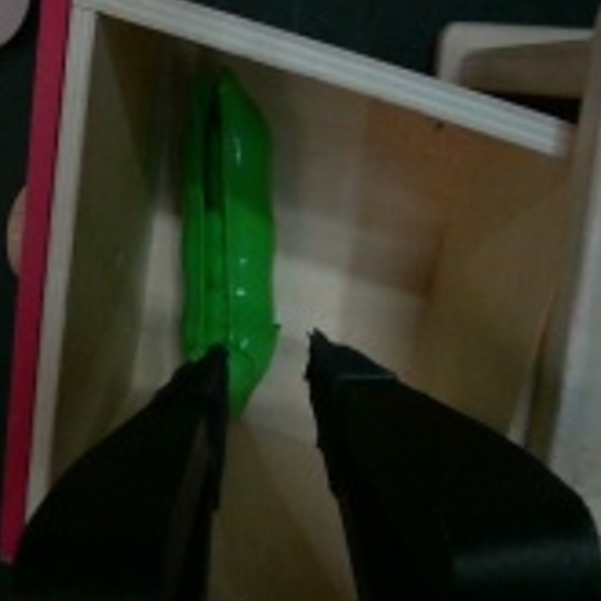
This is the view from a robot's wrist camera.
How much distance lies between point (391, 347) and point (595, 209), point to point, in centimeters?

They're about 11.7 centimeters apart.

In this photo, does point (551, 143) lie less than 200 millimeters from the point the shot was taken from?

yes

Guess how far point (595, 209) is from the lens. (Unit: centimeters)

The depth is 11.4 centimeters.

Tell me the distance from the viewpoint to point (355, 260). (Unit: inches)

It's 8.6 inches away.

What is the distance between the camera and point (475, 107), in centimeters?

That's 11.9 centimeters.

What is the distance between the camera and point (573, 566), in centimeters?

Roughly 7.4 centimeters from the viewpoint.

